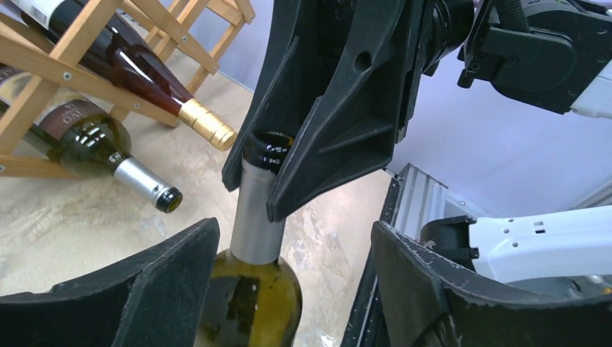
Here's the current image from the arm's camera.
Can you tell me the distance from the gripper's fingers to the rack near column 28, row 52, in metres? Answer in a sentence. The Euclidean distance from the gripper fingertips to the rack near column 28, row 52 is 0.270 m.
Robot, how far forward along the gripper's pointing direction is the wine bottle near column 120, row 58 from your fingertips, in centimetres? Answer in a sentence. The gripper's remaining advance to be level with the wine bottle near column 120, row 58 is 23.6 cm.
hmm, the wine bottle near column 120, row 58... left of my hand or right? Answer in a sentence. Measured against the claw, the wine bottle near column 120, row 58 lies left.
